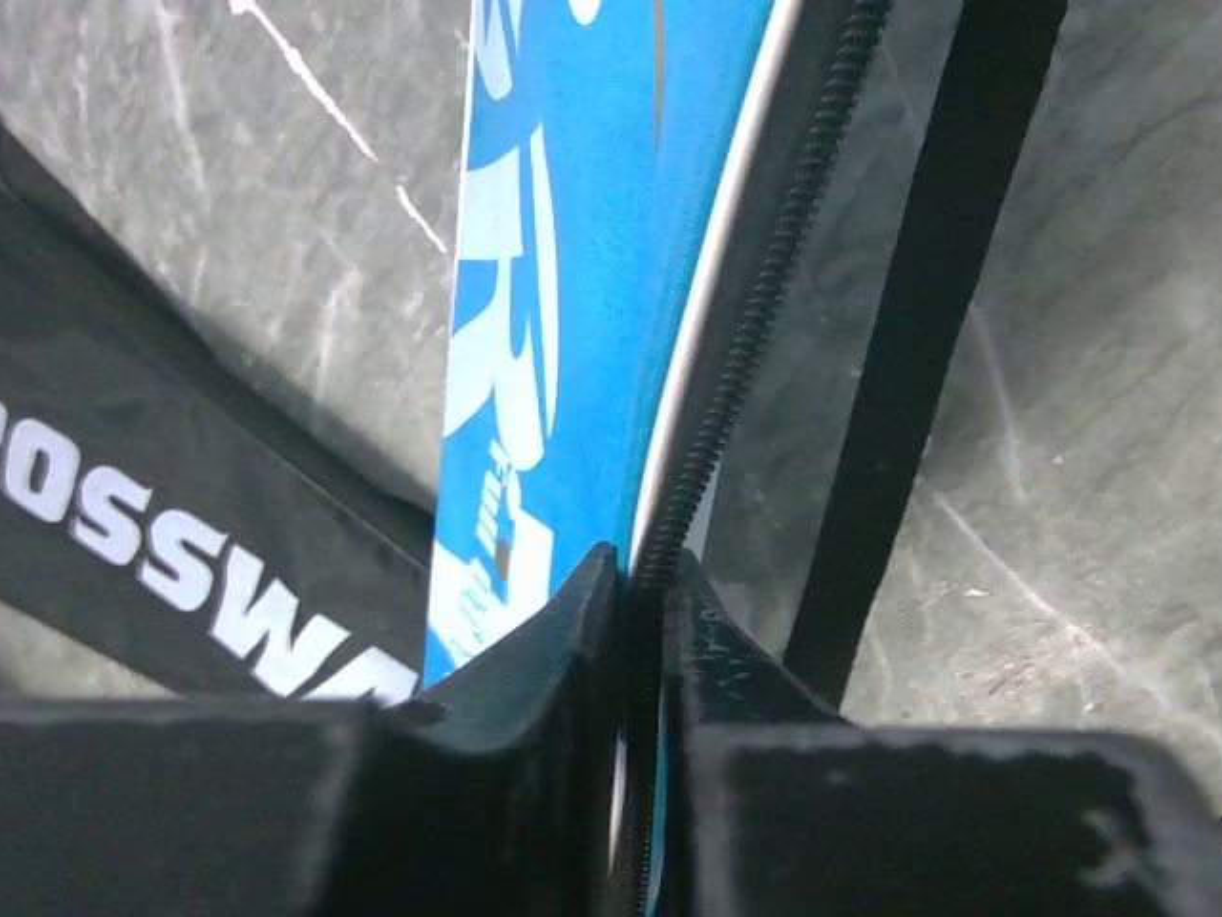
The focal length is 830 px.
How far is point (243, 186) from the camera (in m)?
0.32
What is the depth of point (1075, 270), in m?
0.22
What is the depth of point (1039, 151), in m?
0.22
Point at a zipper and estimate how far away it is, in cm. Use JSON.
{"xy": [848, 56], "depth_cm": 9.2}
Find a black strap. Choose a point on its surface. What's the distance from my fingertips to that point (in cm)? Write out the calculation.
Where the fingertips would meet: pixel (647, 560), depth ≈ 14.9 cm
Black strap: pixel (995, 67), depth ≈ 21.9 cm
Forward = object depth - fingertip depth = 21.9 - 14.9 = 7.0 cm
Right of the fingertips ≈ 9.0 cm
Down from the fingertips ≈ -12.3 cm
Total distance = √(forward² + right² + down²) = √(7.0² + 9.0² + (-12.3)²) = 16.8 cm
